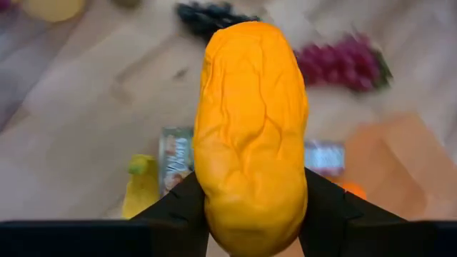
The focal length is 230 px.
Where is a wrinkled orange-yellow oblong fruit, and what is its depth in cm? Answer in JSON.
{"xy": [251, 135], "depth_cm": 7.7}
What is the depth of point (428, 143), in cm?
29.4
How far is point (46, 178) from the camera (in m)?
0.266
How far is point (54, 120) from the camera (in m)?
0.271
